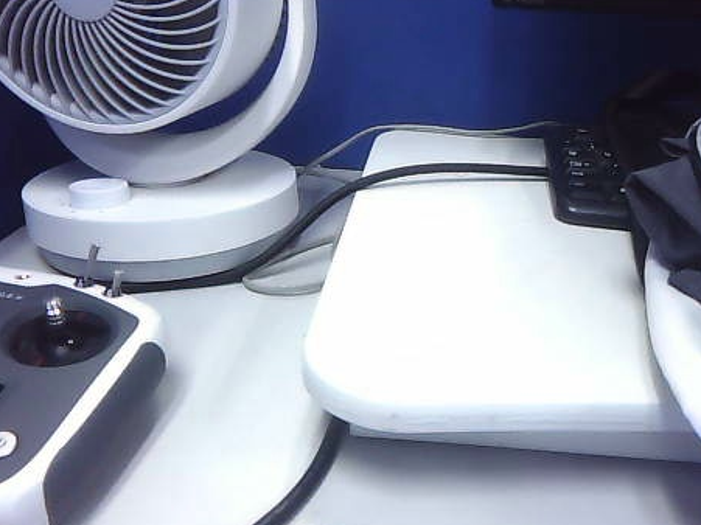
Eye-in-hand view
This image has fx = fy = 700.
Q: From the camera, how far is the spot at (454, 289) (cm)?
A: about 39.2 centimeters
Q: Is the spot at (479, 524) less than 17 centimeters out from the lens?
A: no
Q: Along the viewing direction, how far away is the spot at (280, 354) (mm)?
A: about 431 millimeters
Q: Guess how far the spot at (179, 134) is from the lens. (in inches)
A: about 21.0 inches
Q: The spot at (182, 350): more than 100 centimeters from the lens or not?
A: no
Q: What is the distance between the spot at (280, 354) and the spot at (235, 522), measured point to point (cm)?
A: about 13.1 centimeters
